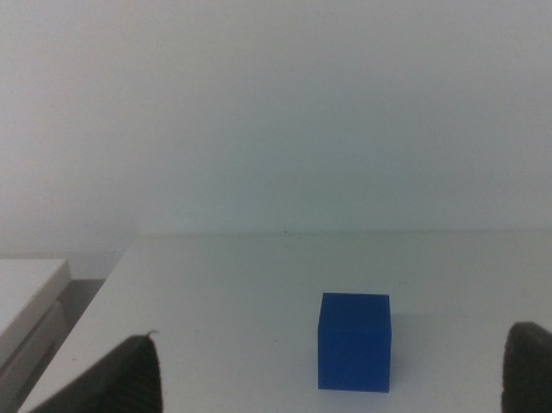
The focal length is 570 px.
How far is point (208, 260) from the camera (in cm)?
59.2
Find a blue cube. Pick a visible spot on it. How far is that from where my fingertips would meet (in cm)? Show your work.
Where the fingertips would meet: at (331, 373), depth ≈ 11.9 cm
Blue cube: at (356, 313), depth ≈ 40.0 cm
Forward = object depth - fingertip depth = 40.0 - 11.9 = 28.1 cm
Right of the fingertips ≈ 2.7 cm
Down from the fingertips ≈ 3.1 cm
Distance = √(forward² + right² + down²) = √(28.1² + 2.7² + 3.1²) = 28.4 cm
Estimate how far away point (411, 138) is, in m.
0.60
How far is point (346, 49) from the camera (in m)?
0.56
